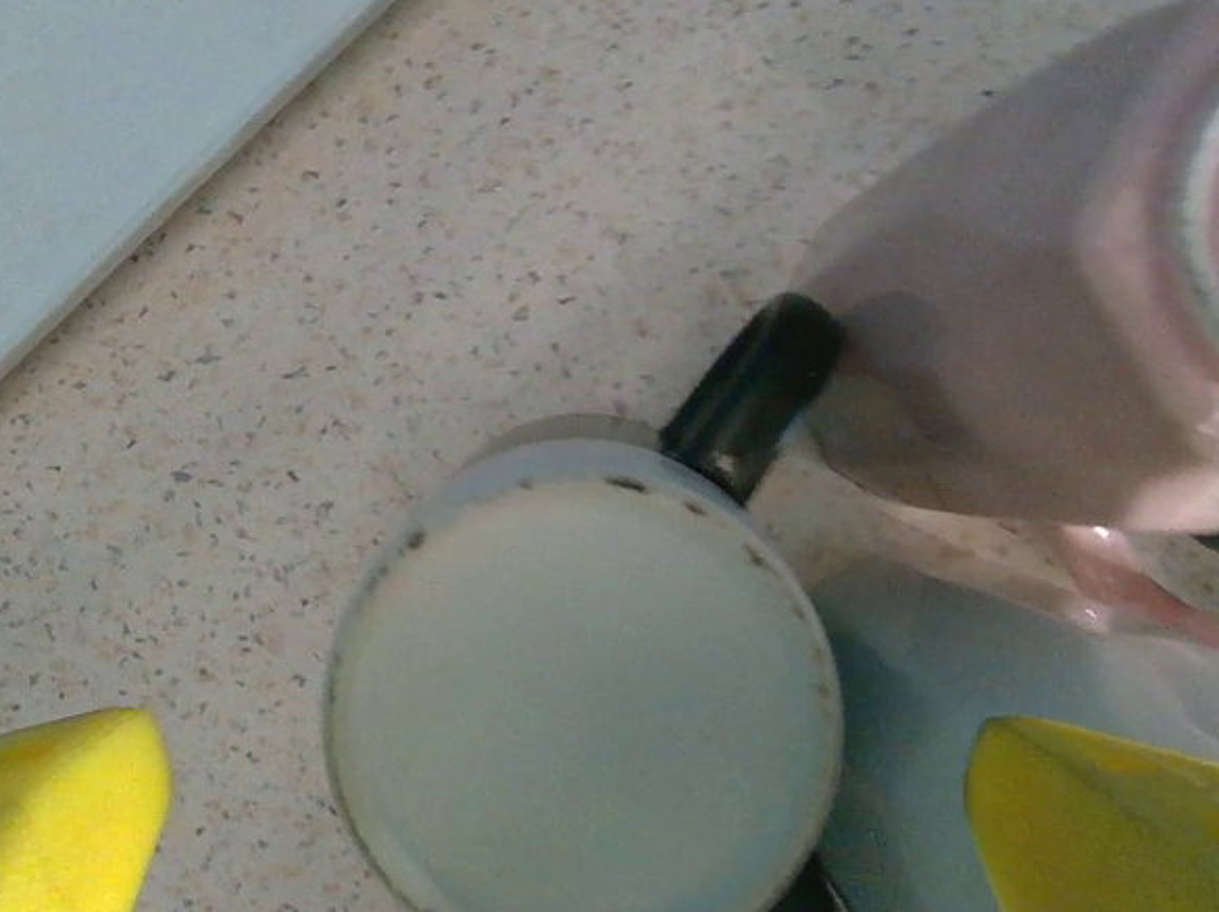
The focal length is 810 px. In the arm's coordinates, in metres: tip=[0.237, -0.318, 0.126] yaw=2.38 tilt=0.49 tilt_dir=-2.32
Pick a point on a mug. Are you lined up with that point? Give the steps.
Mug: pixel (582, 696)
Where the gripper would land: (564, 728)
Offset right in the picture ~ 0.002 m
Offset up in the picture ~ 0.003 m
Picture right, in the arm's axes = (cos(yaw), sin(yaw)) = (cos(2.38), sin(2.38)) = (-0.724, 0.690)
Picture up, in the arm's axes = (-sin(yaw), cos(yaw)) = (-0.690, -0.724)
Move = offset right * picture right + offset up * picture up = 0.002 * (-0.724, 0.690) + 0.003 * (-0.690, -0.724) = (-0.004, -0.001) m
Target = tip + move = (0.237, -0.318) + (-0.004, -0.001) = (0.233, -0.319) m
Distance to move = sqrt((-0.004)**2 + (-0.001)**2) = 0.004 m
Lined up (within 0.02 m)? 0.004 < 0.02, so yes
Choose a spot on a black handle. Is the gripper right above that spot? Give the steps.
Black handle: pixel (726, 432)
Where the gripper would land: (564, 728)
Offset right in the picture ~ 0.027 m
Offset up in the picture ~ 0.040 m
Picture right, in the arm's axes = (cos(yaw), sin(yaw)) = (cos(2.38), sin(2.38)) = (-0.724, 0.690)
Picture up, in the arm's axes = (-sin(yaw), cos(yaw)) = (-0.690, -0.724)
Move = offset right * picture right + offset up * picture up = 0.027 * (-0.724, 0.690) + 0.040 * (-0.690, -0.724) = (-0.047, -0.010) m
Target = tip + move = (0.237, -0.318) + (-0.047, -0.010) = (0.190, -0.328) m
Distance to move = sqrt((-0.047)**2 + (-0.010)**2) = 0.048 m
Lined up (within 0.02 m)? 0.048 >= 0.02, so no
